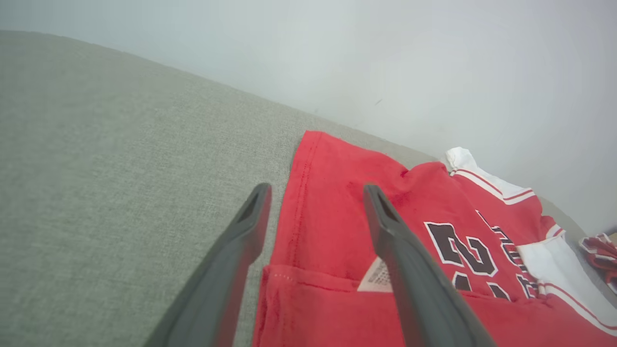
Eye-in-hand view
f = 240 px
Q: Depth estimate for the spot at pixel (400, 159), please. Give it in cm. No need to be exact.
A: about 33 cm
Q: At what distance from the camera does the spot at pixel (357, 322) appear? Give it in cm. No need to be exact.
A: about 13 cm
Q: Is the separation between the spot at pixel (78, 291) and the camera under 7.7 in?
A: yep
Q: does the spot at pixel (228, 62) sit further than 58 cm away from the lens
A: nope
